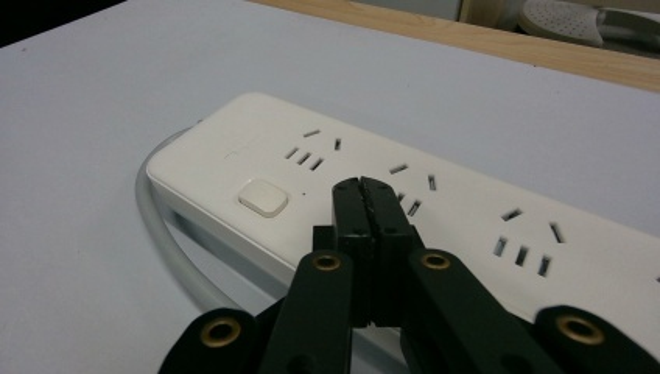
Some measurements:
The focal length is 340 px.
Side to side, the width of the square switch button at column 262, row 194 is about 1.2 cm.
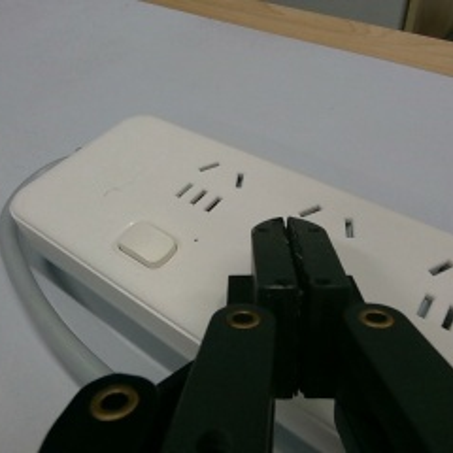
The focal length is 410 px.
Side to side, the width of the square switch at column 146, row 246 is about 1.1 cm.
